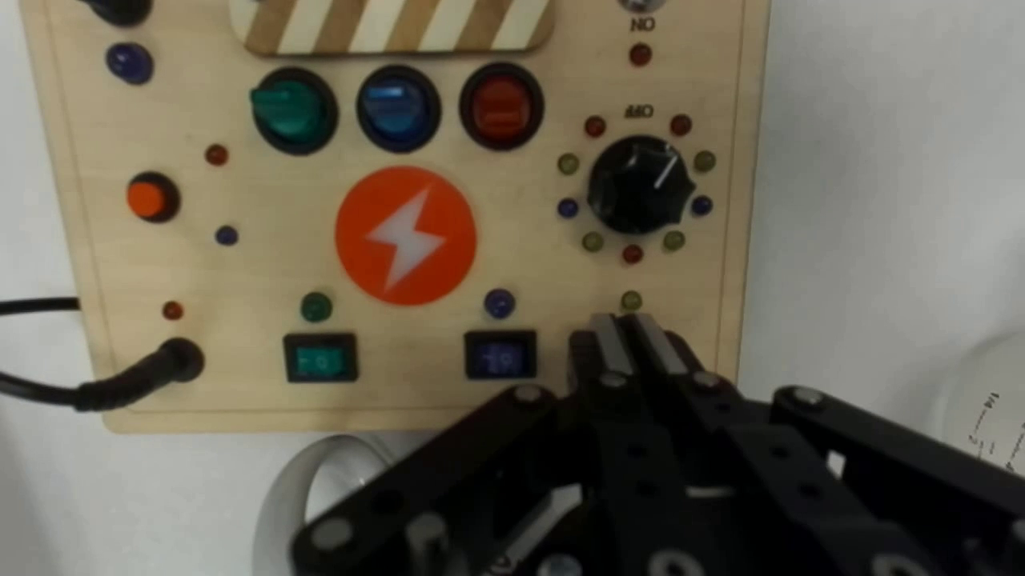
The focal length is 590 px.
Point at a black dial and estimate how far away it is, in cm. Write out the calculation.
Pixel: (637, 192)
Opposite edges: (618, 231), (662, 140)
Size in pixels = √((662 - 618)² + (231 - 140)²) = 101 px
True size ≈ 2.6 cm
Depth = focal length · true size / size in pixels = 590 · 2.6 / 101 = 15.2 cm
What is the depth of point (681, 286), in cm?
16.8
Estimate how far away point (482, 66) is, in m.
0.156
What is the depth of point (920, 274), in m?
0.193
